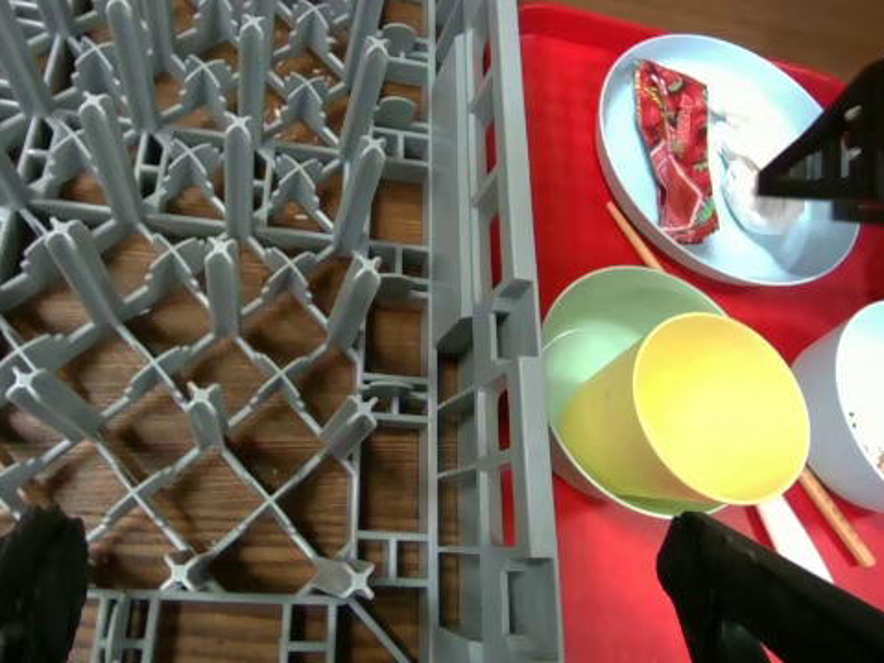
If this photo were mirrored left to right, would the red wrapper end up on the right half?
no

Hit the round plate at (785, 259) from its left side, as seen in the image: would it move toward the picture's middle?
no

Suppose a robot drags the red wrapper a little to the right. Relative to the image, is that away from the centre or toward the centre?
away from the centre

